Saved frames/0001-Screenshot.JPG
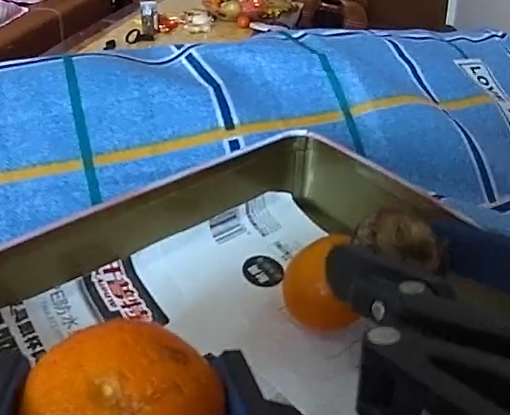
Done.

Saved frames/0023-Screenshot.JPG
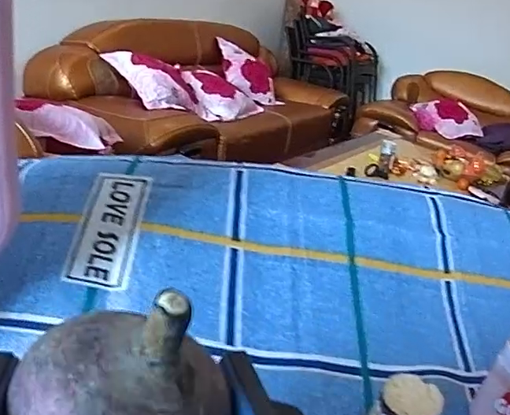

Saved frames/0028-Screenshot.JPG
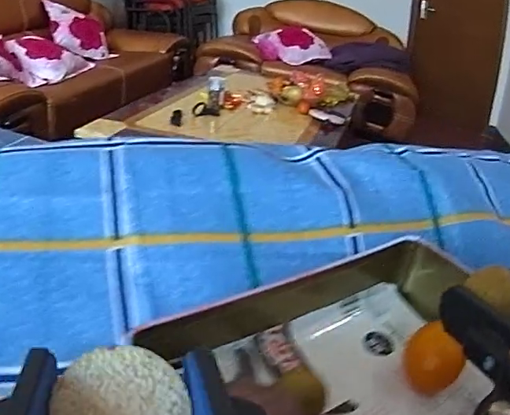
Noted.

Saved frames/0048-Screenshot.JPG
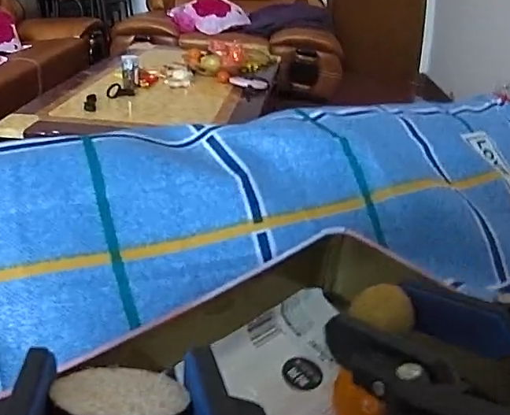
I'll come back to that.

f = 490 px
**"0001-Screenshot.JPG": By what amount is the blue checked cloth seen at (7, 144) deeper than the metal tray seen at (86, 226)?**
Approximately 2.0 inches.

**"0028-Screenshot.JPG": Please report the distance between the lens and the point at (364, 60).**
Approximately 128.0 inches.

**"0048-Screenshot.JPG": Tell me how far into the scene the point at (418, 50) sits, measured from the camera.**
Approximately 156.3 inches.

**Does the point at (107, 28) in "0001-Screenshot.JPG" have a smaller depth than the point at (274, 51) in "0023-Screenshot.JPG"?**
Yes.

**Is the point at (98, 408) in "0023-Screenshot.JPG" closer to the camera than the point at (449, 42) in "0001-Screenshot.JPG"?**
Yes.

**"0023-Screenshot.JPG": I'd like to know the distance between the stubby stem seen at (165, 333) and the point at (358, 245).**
Approximately 10.1 inches.

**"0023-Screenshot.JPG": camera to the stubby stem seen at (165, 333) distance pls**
Approximately 3.1 inches.

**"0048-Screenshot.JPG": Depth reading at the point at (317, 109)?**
Approximately 13.5 inches.

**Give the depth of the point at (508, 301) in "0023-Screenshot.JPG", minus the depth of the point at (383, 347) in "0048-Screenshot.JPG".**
7.2 inches.

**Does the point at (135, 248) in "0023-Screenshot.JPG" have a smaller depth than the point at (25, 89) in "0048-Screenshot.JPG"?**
Yes.

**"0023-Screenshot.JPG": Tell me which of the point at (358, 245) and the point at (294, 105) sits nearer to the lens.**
The point at (358, 245).

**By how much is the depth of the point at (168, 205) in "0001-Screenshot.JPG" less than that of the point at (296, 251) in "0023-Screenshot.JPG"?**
4.4 inches.

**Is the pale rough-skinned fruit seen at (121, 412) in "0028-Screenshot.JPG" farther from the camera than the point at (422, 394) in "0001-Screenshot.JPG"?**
Yes.

